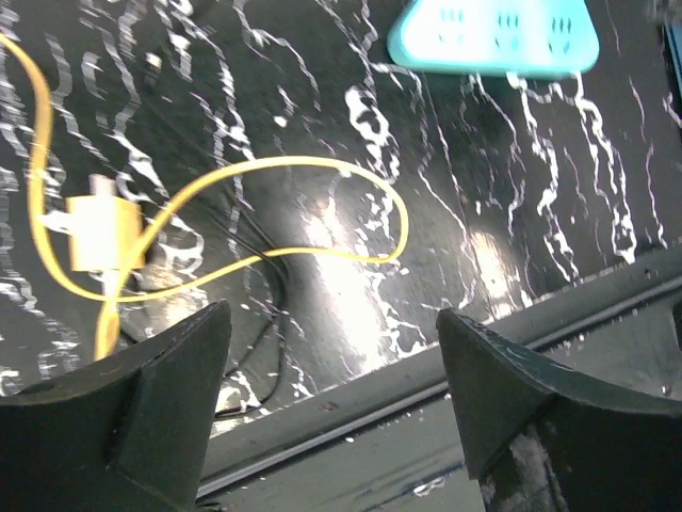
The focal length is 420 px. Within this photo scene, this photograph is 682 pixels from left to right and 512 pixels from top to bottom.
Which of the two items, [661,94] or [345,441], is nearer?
[345,441]

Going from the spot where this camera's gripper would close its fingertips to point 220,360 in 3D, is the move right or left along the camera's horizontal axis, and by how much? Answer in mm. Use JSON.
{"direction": "left", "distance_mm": 37}

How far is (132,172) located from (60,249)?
69mm

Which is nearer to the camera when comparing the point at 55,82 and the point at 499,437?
the point at 499,437

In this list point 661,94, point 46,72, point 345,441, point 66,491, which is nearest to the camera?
point 66,491

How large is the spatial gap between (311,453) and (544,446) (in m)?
0.270

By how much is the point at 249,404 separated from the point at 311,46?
0.261m

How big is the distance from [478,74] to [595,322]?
0.231m

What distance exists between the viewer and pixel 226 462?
306 mm

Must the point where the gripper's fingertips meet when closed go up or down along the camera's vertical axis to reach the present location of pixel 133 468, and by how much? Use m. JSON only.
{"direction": "down", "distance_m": 0.020}

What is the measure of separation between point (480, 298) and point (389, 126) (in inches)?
5.98

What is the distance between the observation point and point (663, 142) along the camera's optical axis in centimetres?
35.5

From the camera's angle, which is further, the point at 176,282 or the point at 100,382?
the point at 176,282

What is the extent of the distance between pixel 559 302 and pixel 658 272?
0.108 m

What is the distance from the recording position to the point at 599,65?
338mm

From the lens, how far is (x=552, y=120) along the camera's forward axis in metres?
0.333

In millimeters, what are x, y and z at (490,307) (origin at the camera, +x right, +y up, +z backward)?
(120, -38, -335)

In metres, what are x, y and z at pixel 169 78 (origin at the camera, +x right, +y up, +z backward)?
(-0.115, 0.121, -0.276)

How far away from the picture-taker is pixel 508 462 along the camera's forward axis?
0.300ft

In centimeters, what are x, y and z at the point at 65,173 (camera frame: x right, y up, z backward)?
(-18.0, 5.6, -26.8)

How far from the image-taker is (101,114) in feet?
0.884

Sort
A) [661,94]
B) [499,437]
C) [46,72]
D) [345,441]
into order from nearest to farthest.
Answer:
[499,437] → [46,72] → [345,441] → [661,94]

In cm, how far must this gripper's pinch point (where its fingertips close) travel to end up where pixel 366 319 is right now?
16.9

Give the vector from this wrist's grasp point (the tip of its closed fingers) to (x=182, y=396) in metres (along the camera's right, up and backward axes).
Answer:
(-0.037, -0.014, 0.047)

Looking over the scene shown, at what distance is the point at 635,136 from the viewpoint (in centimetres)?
34.9

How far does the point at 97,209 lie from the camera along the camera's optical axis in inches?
9.21

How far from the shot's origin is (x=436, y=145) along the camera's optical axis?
1.036ft
